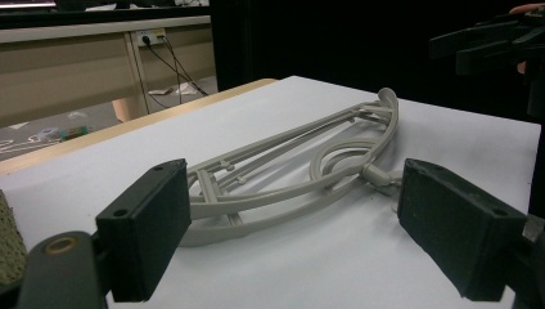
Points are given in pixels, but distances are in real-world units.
Query: Find the distance between the point at [424, 277] and the point at [149, 101].
Result: 175.8 centimeters.
Query: Please tell me whether the point at [50, 18] or the point at [149, 101] is farther from the camera.
Result: The point at [149, 101].
Query: Which is closer to the camera if you compare the point at [423, 175] and the point at [424, 277]?
Result: The point at [423, 175].
Query: Estimate depth: the point at [149, 256].
Result: 7.0 centimeters.
Query: Next, the distance between the point at [149, 256] and the point at [50, 18].
Result: 164.9 centimeters.
Query: need distance the point at [215, 205] to the point at [206, 68]
Result: 178.9 centimeters.
Query: What's the z-distance of the point at [215, 205] from the camera?
Result: 25.0 centimeters.
